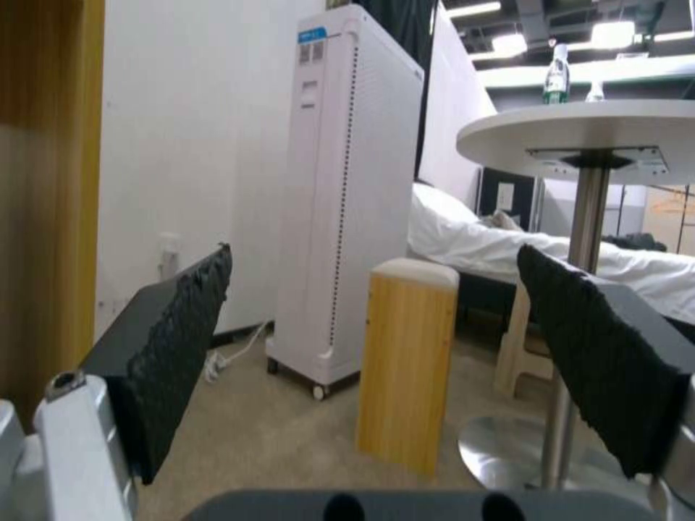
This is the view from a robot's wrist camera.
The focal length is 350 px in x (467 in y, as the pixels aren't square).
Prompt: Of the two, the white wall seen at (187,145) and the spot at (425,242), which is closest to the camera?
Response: Looks like the white wall seen at (187,145).

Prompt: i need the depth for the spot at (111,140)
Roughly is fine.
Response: About 1.1 m.

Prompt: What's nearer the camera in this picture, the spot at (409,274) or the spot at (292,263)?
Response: The spot at (409,274), it seems.

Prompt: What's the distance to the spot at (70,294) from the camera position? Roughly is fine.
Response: Maybe 0.5 m.

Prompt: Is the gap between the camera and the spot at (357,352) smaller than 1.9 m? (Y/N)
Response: Y

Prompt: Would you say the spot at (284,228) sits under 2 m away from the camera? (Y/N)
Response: Y

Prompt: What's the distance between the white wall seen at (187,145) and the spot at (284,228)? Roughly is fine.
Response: Just about 0.4 m.

